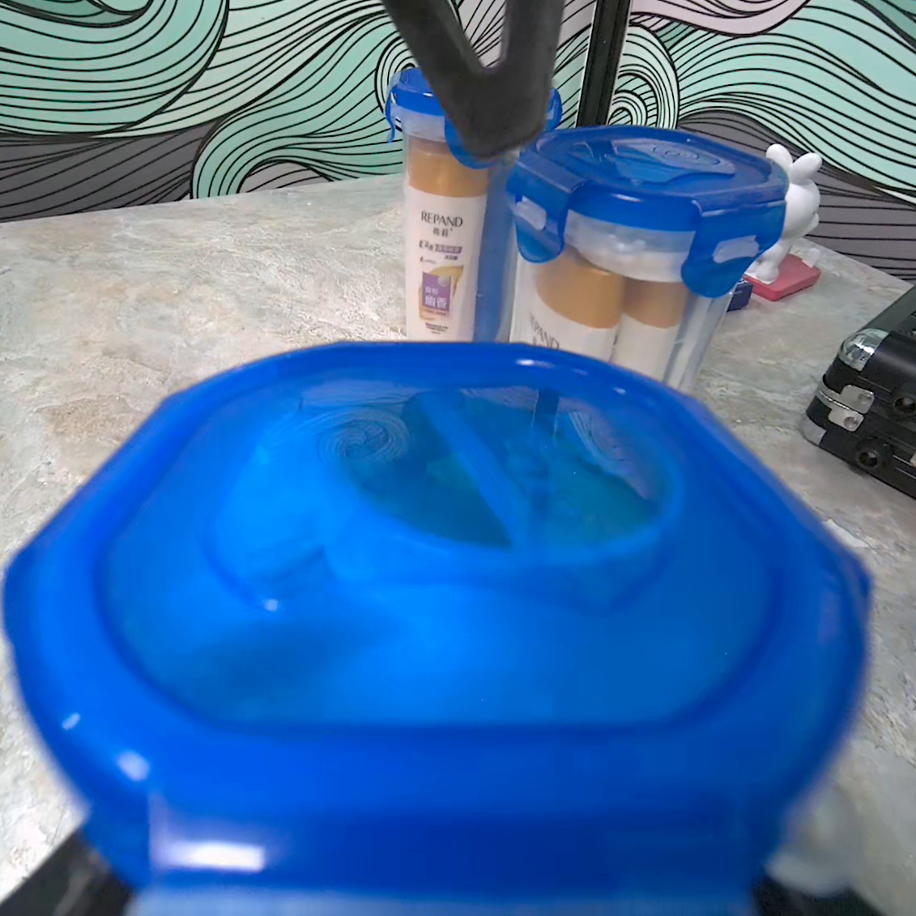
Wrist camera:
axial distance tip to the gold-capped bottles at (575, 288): 13 centimetres.
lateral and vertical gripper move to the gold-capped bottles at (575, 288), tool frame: Right: 5 centimetres, then up: 4 centimetres.
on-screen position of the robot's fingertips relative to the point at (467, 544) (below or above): Below.
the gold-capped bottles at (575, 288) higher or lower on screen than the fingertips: Higher.
